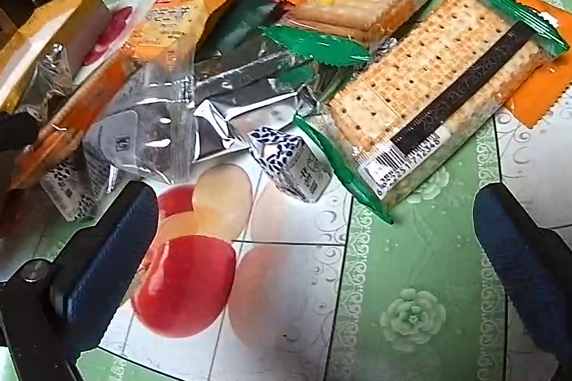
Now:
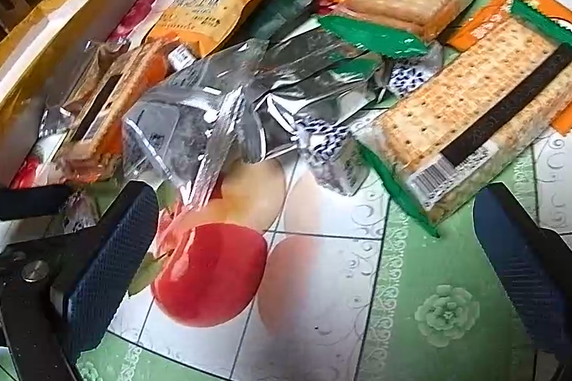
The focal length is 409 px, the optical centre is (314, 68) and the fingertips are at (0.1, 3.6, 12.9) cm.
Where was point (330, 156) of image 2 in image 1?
[283, 165]
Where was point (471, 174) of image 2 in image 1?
[423, 162]
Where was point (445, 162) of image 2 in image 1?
[396, 150]
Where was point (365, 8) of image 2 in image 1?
[310, 16]
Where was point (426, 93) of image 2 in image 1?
[375, 74]
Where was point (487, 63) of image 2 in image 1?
[438, 42]
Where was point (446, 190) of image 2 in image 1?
[399, 178]
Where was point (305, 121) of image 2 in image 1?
[258, 131]
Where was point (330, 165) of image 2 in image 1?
[285, 174]
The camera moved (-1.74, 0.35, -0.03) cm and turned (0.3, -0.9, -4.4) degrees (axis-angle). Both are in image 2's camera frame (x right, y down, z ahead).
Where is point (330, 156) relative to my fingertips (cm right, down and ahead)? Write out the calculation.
In image 1: (283, 165)
Lens distortion: small
With the camera's turn undone = (283, 165) rotated by (-0.3, 0.9, 4.4) degrees = (282, 165)
Disparity in x = 282 - 330 = -48 px
Pixels from centre = 282 - 314 = -32 px
Depth = (focal length * move right - pixels from centre * move ahead) / disparity = (409 * (-1.74) - (-32) * (-0.03)) / (-48) = (-711.66 - 0.96) / (-48) = -712.62 / (-48) = 14.8 cm
Right of the camera = (x - centre x) * depth / focal length = (330 - 314) * 14.8 / 409 = 0.6 cm
Down from the camera = (y - centre y) * depth / focal length = (156 - 68) * 14.8 / 409 = 3.2 cm
Offset = (right, down, depth) - fingertips = (0.6, 3.2, 14.8) - (0.1, 3.6, 12.9) = (0.5, -0.4, 1.9) cm
Between the fingers? no
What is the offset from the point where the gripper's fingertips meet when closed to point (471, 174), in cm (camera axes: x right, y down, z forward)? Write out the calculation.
In image 1: (423, 162)
Lens distortion: too large to triangulate
Depth ≈ 13.8 cm
Right of the camera ≈ 5.7 cm
Down from the camera ≈ 3.9 cm
Offset = (right, down, depth) - fingertips = (5.7, 3.9, 13.8) - (0.1, 3.6, 12.9) = (5.6, 0.3, 0.9) cm
Between the fingers? no
